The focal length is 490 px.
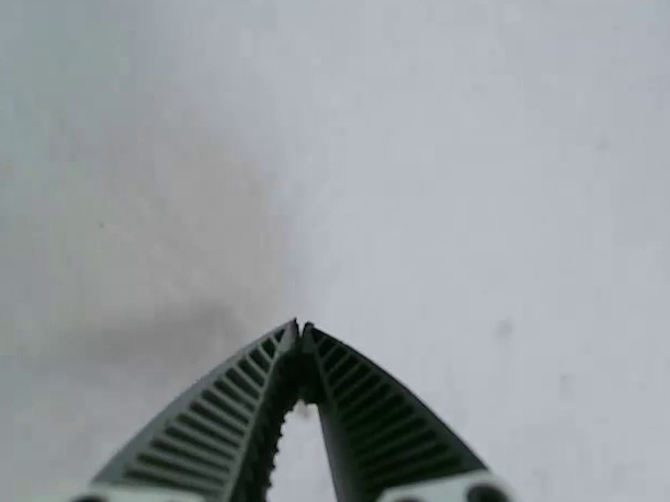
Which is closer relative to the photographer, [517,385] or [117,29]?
[117,29]

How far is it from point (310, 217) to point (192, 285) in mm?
37

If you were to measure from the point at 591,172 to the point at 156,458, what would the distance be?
0.523ft

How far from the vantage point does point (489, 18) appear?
0.536 ft

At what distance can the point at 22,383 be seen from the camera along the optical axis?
11.4 centimetres

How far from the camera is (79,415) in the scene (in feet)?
0.39

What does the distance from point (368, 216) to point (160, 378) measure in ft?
0.23

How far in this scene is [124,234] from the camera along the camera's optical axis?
12.4cm

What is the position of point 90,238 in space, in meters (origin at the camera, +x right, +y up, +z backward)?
(-0.060, 0.003, -0.121)

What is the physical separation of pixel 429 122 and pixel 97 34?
9.5 centimetres

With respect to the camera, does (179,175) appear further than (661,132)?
No

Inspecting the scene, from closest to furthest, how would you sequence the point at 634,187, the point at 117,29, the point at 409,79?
1. the point at 117,29
2. the point at 409,79
3. the point at 634,187

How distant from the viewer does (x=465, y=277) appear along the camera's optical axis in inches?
6.00

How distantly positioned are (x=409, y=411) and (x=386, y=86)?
98mm

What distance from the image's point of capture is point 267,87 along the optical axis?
0.453 feet

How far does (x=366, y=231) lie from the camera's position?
0.14 metres

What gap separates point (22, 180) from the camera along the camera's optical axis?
0.12 m

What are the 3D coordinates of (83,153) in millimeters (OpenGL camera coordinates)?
(-62, 24, -122)

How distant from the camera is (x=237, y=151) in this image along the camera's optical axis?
13.4 cm

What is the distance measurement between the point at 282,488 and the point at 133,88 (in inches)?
4.36

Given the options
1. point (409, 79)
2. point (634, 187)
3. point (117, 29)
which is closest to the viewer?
point (117, 29)

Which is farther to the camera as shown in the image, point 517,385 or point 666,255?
point 666,255

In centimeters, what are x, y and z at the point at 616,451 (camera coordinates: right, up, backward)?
(9.3, -6.6, -16.4)
